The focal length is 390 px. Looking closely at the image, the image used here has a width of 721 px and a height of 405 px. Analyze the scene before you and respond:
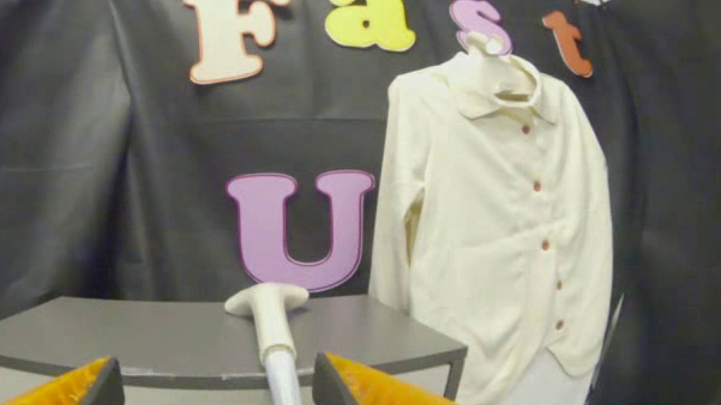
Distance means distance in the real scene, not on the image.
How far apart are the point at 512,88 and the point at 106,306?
2.489ft

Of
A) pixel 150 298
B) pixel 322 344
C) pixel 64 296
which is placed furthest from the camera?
pixel 150 298

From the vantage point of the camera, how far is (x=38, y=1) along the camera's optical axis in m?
0.460

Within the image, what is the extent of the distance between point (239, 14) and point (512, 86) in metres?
0.653

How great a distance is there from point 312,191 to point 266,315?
0.503 meters

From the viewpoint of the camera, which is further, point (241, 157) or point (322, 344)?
point (241, 157)

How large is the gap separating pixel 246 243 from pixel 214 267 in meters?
0.095

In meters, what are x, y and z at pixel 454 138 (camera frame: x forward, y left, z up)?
(0.550, -0.139, 0.101)

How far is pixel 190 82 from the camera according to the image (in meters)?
0.784

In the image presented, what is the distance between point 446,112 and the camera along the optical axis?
1.833ft

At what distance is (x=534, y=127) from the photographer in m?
0.593

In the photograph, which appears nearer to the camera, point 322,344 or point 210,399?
point 210,399

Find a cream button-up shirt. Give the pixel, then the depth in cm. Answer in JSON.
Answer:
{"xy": [505, 230], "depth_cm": 54.4}

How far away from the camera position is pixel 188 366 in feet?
0.944

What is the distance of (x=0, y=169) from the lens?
0.415m

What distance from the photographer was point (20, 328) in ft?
0.979

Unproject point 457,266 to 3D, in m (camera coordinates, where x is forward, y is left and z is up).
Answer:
(0.513, -0.135, -0.095)

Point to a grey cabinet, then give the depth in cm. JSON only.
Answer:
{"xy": [122, 338], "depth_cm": 34.0}

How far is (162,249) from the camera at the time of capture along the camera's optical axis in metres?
0.750
